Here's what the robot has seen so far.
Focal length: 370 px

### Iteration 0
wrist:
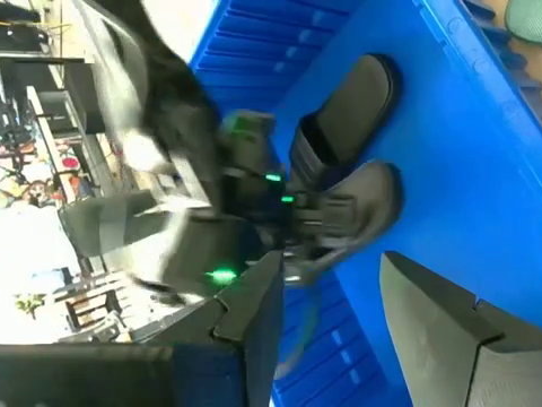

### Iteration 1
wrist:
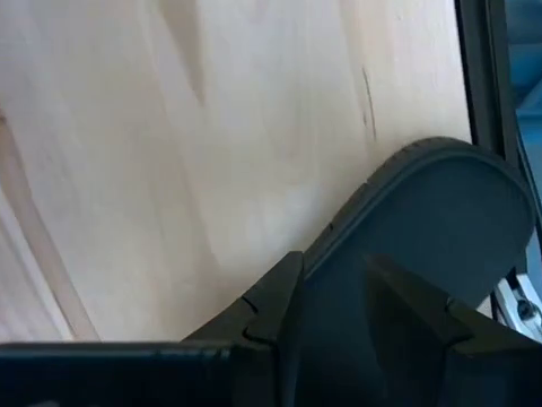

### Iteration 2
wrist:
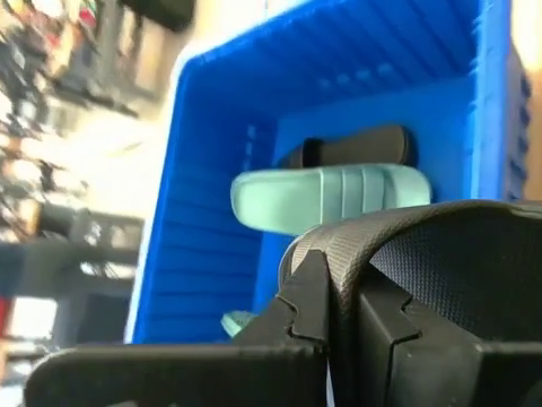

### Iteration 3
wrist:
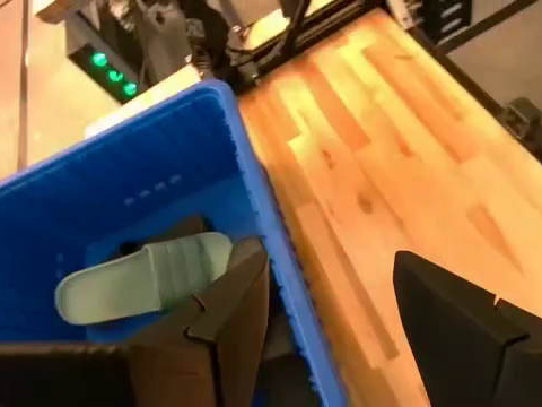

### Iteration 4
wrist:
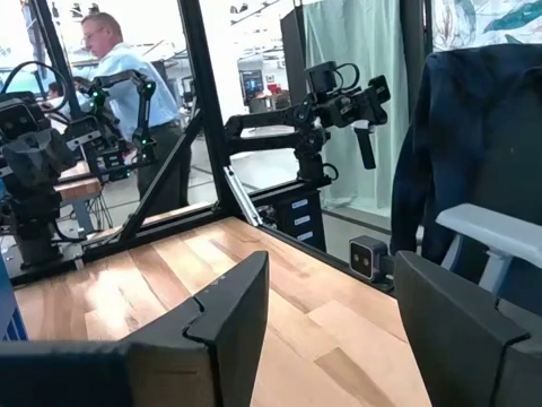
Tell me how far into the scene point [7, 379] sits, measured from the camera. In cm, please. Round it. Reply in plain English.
I'd say 4 cm.
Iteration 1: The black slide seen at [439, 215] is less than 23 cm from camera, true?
Yep
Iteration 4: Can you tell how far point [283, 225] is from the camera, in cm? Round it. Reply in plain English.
Somewhere near 90 cm.
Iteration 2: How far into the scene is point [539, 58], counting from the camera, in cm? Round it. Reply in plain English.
Looks like 38 cm.
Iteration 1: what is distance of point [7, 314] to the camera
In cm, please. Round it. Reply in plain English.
It's 20 cm away.
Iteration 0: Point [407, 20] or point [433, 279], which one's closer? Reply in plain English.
Point [433, 279], it seems.
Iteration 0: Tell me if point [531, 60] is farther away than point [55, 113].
Nope
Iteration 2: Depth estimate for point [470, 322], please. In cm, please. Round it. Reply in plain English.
Roughly 14 cm.
